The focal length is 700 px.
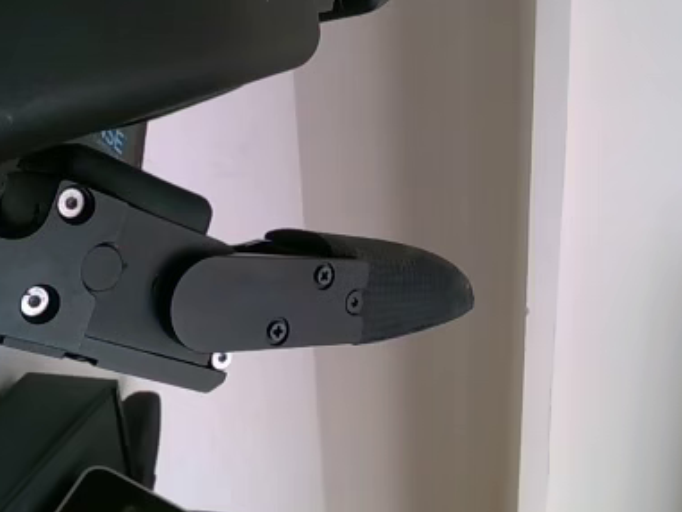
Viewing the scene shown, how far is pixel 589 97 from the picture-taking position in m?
0.51

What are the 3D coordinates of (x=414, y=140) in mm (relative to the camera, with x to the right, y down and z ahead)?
(55, -89, 545)

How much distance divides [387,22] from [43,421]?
401 millimetres

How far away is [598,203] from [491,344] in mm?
150

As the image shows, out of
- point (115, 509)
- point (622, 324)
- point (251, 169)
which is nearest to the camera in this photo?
point (115, 509)

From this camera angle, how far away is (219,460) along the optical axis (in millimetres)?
420

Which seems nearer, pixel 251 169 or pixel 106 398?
pixel 106 398

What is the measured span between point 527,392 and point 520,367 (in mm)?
20

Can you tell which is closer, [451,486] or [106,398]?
[106,398]

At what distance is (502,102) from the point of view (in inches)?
20.65

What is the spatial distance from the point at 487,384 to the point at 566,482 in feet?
0.37

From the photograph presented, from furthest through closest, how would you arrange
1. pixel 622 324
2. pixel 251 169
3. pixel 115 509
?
pixel 622 324, pixel 251 169, pixel 115 509

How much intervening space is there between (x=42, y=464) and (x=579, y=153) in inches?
17.67

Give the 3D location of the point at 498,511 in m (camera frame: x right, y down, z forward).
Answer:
(0.145, 0.238, 0.693)

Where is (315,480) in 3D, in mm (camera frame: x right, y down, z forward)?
(-26, 213, 685)

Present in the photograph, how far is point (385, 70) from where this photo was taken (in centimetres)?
52.4

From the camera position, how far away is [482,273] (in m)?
0.59

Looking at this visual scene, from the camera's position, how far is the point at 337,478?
699 millimetres

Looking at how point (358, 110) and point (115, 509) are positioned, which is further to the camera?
point (358, 110)

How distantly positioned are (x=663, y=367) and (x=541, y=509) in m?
0.16

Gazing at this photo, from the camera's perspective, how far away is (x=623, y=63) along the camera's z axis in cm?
49.9

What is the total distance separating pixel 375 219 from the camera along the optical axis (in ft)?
1.89

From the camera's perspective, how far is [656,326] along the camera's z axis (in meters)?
0.58
